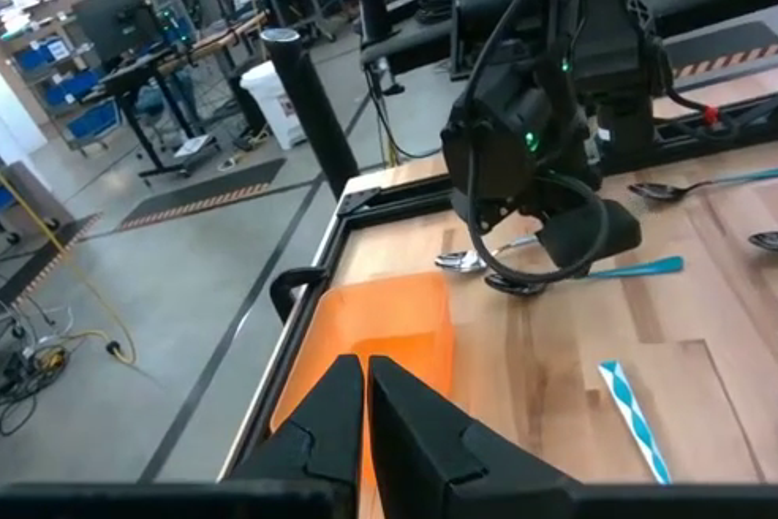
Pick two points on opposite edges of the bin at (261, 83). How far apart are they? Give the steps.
Real size ≈ 63.6 cm
Edges: (253, 68), (292, 146)
Apparent size = √((292 - 253)² + (146 - 68)²) = 87 px
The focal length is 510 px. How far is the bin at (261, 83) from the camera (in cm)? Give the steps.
Distance from the camera = focal length × real size / apparent size = 510 × 63.6 / 87 = 372.8 cm
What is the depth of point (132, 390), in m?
2.265
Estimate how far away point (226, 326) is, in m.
2.383
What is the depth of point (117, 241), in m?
3.916
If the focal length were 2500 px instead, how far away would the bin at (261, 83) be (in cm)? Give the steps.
Distance from the camera = focal length × real size / apparent size = 2500 × 63.6 / 87 = 1827.6 cm
